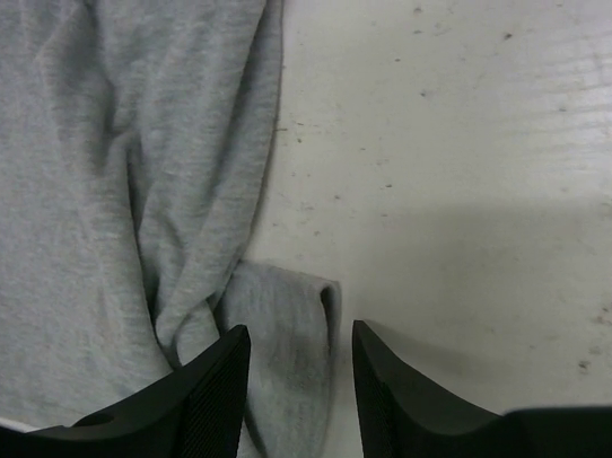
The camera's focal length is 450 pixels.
**Question:** Along the approach vector, what's the offset from the TCP to the cloth at (113, 119)? Use cm. Roughly is fine.
**Answer:** 9 cm ahead.

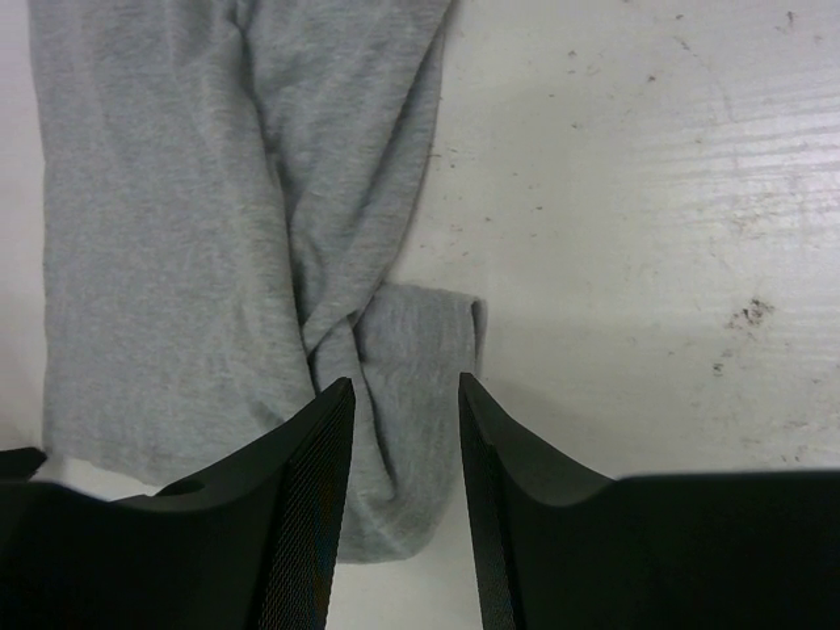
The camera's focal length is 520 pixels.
**Question:** Along the approach vector, what's the offset from the TCP to the cloth at (238, 143)? Use cm. Roughly is fine.
**Answer:** 11 cm ahead.

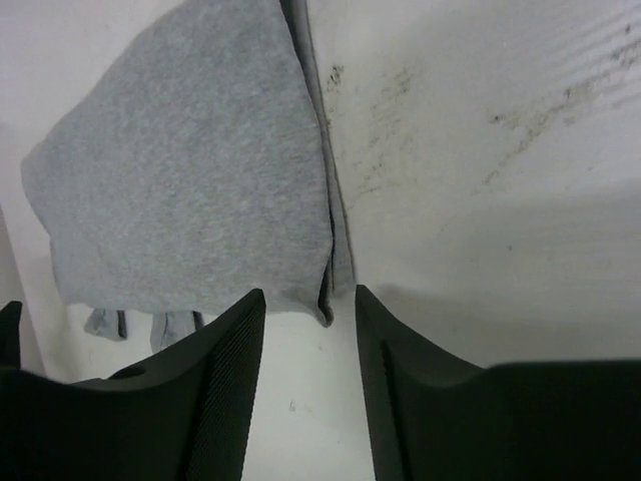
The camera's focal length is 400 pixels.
**Question:** Along the approach vector, what's the offset from the TCP to the cloth at (176, 189)? Use cm. Roughly is fine.
**Answer:** 11 cm ahead.

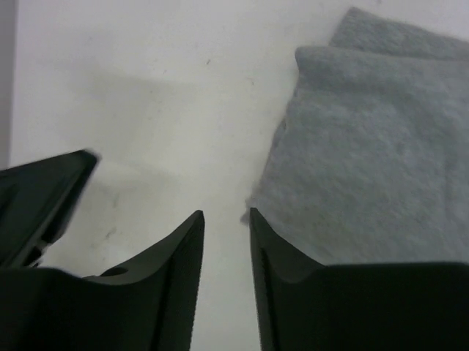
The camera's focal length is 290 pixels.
**Question:** Along the approach vector, what's the offset from the TCP to the cloth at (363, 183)? Use cm. Roughly is fine.
**Answer:** 5 cm ahead.

